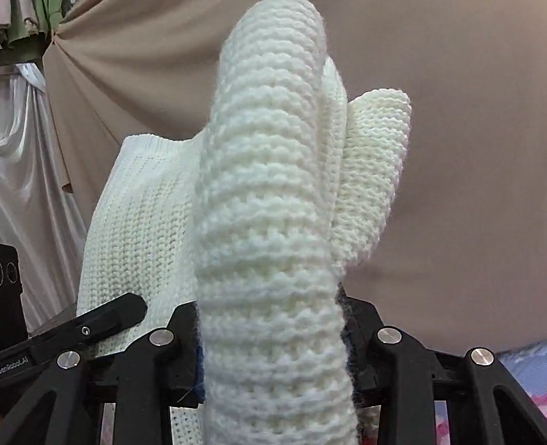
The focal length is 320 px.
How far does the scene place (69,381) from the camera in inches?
2.25

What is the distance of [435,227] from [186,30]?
2.004ft

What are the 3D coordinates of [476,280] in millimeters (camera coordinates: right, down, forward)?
(371, 112, 492)

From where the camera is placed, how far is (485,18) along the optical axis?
33.5 cm

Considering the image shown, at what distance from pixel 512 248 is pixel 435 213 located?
170 millimetres

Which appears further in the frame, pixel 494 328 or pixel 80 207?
pixel 80 207

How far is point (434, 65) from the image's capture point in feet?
1.323

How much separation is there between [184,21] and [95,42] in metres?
0.324

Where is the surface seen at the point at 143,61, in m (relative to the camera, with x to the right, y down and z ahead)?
(-0.298, -0.363, 0.613)

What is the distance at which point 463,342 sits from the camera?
1.764ft

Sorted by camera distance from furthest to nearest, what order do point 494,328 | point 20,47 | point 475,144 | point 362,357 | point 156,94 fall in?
point 20,47 → point 156,94 → point 494,328 → point 475,144 → point 362,357

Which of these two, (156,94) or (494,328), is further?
(156,94)

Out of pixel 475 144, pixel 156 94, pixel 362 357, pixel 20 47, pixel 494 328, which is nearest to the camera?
pixel 362 357

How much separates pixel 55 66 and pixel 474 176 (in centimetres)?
115.3

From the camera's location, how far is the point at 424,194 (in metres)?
0.482

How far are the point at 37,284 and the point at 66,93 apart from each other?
582 millimetres

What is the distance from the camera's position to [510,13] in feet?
1.017

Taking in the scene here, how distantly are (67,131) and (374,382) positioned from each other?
1047 mm

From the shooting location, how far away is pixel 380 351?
7.9 centimetres

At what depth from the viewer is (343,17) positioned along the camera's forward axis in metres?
0.434

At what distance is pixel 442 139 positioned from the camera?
439 millimetres

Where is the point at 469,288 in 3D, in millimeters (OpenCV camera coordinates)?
(362, 130, 503)

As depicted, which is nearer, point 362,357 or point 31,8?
point 362,357
